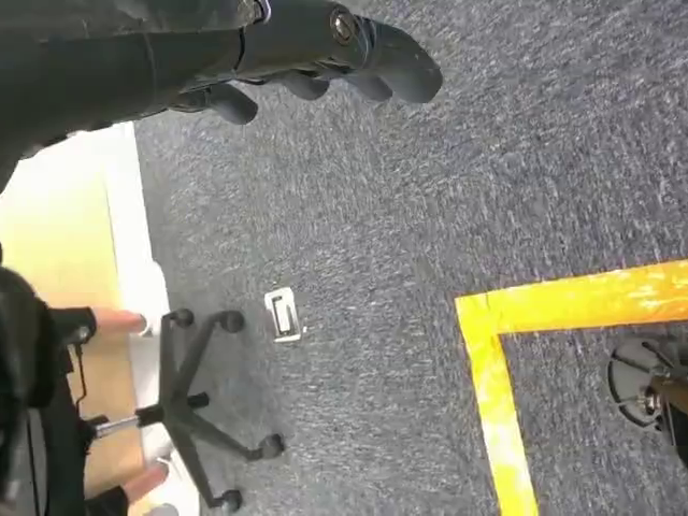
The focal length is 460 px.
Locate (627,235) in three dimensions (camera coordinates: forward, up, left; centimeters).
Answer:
(54.0, 2.5, -32.4)

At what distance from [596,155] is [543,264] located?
0.482 feet

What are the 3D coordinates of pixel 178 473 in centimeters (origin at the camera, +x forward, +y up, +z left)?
(159.6, -76.6, 58.7)

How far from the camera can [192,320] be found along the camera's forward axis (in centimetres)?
130.3

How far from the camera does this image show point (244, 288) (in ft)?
3.618

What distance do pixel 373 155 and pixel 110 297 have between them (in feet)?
3.975

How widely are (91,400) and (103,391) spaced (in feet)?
0.147

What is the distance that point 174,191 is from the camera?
1316 mm

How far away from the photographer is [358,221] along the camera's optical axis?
0.831m

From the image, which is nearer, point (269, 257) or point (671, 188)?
point (671, 188)

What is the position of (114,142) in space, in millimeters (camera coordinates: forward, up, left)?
(1583, 408, 811)

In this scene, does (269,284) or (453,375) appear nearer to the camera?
(453,375)

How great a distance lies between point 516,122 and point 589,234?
0.569 ft

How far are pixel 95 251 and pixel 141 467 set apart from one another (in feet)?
2.659

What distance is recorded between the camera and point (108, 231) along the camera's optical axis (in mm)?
1585

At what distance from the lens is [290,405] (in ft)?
3.356

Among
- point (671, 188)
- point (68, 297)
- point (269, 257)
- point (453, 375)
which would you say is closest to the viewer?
point (671, 188)

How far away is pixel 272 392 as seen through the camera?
1.067m

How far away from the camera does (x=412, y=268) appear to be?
0.758m

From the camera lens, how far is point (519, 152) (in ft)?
2.024

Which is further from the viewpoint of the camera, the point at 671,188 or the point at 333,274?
the point at 333,274

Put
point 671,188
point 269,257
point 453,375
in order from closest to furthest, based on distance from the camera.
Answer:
point 671,188, point 453,375, point 269,257

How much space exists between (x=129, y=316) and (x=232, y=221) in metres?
0.696
